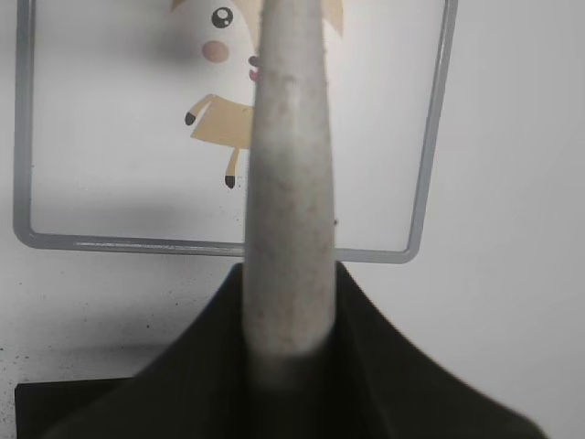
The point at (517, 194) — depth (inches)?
Somewhere near 11 inches.
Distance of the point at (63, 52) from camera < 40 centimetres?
Yes.
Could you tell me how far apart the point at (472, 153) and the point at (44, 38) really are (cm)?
It comes to 24 centimetres.
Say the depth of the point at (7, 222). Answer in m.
0.24 metres.
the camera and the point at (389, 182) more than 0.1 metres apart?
Yes.
